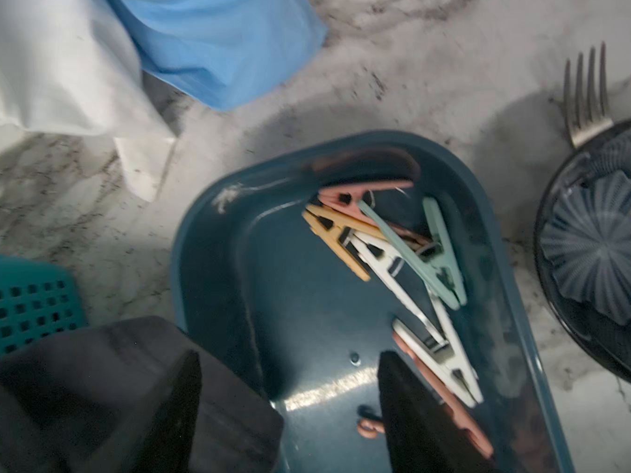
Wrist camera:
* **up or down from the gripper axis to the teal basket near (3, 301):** down
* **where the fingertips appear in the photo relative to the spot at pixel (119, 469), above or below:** above
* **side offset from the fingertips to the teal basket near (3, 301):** 17.1 cm left
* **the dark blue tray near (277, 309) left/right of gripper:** left
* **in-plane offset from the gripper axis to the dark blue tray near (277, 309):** 1.0 cm left, 7.9 cm down
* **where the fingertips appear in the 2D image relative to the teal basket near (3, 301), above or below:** below
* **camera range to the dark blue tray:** 22.2 cm
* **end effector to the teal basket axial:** 7.5 cm
